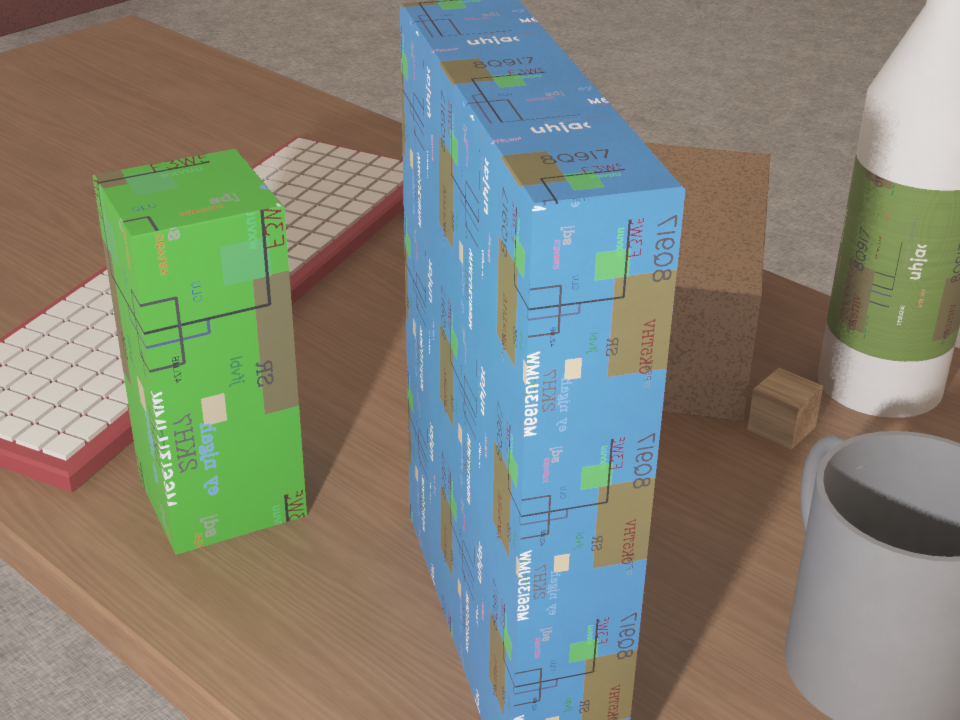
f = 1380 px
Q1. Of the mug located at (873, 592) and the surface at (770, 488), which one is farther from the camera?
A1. The surface at (770, 488) is more distant.

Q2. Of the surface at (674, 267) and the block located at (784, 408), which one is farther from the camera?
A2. The block located at (784, 408) is more distant.

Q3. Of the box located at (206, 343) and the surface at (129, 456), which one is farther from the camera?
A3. The surface at (129, 456) is more distant.

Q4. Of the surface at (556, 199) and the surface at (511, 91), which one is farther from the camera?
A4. The surface at (511, 91) is more distant.

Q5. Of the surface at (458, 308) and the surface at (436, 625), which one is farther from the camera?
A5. The surface at (436, 625) is more distant.

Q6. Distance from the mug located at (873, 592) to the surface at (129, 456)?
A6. Best guess: 41.9cm.

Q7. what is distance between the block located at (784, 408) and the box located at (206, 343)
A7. They're about 33.2cm apart.

